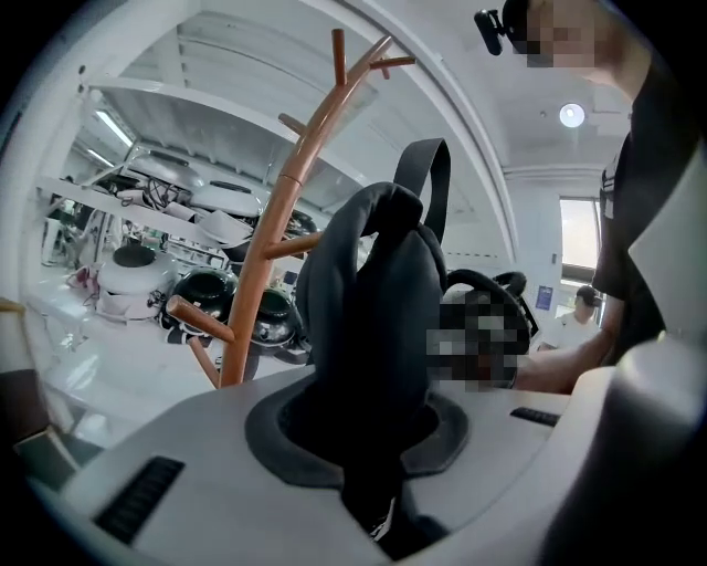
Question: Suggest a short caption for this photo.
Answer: Wooden coat stand beside cluttered white shelves

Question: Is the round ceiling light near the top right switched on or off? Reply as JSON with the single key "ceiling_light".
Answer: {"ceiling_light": "on"}

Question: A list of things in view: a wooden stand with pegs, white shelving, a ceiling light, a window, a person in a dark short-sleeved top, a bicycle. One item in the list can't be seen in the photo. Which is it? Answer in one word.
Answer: Bicycle

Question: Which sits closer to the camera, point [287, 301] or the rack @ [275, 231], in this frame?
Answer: the rack @ [275, 231]

